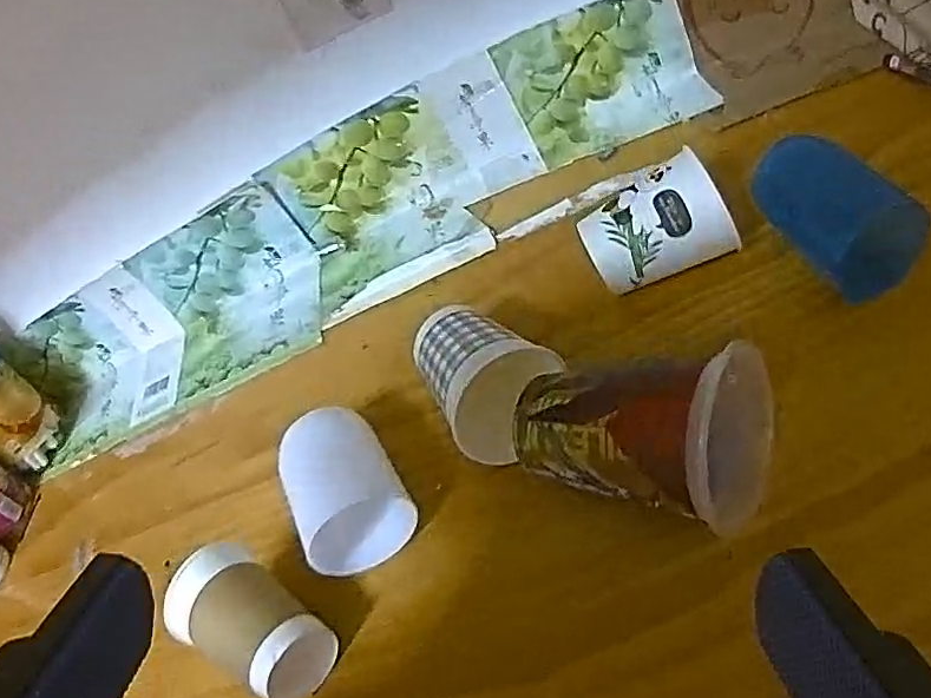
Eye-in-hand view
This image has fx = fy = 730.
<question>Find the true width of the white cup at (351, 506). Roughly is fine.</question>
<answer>6 centimetres</answer>
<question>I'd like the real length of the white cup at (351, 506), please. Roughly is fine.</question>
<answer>10 centimetres</answer>
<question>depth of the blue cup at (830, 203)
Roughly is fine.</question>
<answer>36 centimetres</answer>
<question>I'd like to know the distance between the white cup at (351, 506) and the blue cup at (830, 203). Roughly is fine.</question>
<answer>31 centimetres</answer>
